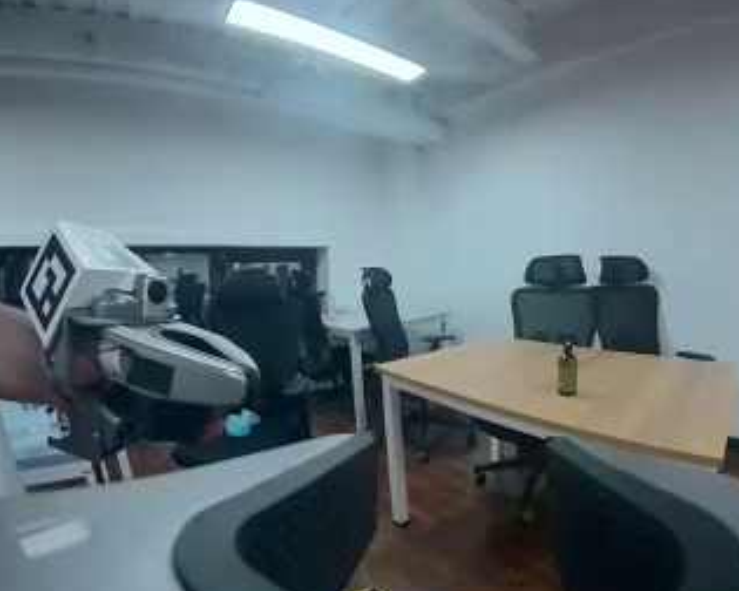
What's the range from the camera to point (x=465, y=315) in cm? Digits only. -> 272
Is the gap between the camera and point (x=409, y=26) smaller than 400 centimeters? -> Yes
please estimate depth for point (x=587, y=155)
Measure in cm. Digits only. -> 176
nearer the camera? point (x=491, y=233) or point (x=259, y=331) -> point (x=259, y=331)
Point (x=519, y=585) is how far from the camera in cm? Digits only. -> 84
